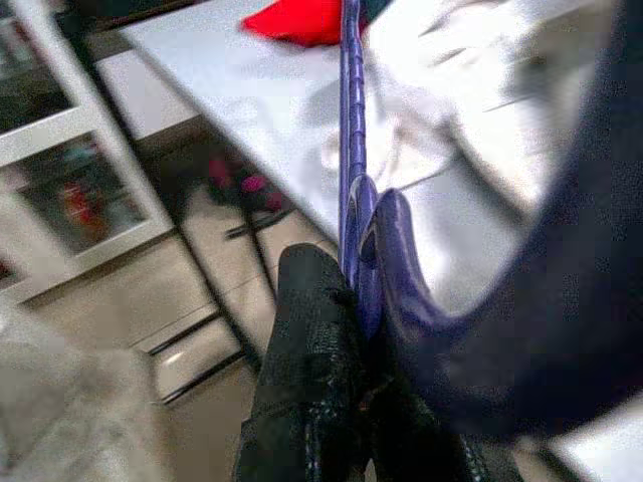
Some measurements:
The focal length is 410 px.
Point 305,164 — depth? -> 24.6 cm
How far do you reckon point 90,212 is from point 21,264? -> 22.6 cm
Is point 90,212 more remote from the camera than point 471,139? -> yes
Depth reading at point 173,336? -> 99.5 cm
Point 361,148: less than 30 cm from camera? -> yes
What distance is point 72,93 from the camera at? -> 91.6 cm
